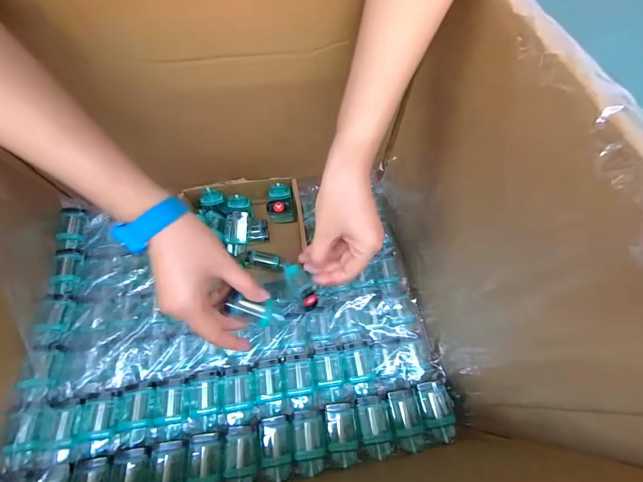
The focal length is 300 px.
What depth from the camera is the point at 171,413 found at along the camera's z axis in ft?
1.087

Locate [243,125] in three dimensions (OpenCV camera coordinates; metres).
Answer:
(-0.105, -0.155, 0.402)

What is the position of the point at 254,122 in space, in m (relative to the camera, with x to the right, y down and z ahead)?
(-0.090, -0.160, 0.404)

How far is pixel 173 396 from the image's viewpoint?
1.111 feet

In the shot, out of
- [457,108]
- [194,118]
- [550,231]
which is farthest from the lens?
[194,118]

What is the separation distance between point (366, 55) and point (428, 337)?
1.053 ft

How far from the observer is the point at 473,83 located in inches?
10.51

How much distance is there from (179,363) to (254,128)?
1.048 feet

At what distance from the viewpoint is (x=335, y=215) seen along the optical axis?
276 millimetres

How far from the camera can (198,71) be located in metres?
0.364

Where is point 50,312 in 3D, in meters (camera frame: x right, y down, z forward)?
(-0.331, 0.088, 0.364)

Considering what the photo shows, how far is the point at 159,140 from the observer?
1.193 feet

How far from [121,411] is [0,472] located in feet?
0.347

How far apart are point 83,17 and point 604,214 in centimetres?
45.6

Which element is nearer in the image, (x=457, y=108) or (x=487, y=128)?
(x=487, y=128)

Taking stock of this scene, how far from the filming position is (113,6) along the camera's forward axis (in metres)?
0.301

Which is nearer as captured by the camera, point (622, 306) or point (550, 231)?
point (622, 306)

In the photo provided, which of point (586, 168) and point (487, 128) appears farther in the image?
point (487, 128)

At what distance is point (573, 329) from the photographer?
0.688ft

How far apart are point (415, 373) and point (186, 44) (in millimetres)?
481

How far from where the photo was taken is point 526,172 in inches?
9.02

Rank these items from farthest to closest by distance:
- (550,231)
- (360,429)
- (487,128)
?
(360,429), (487,128), (550,231)

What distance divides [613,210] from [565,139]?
5.3 cm
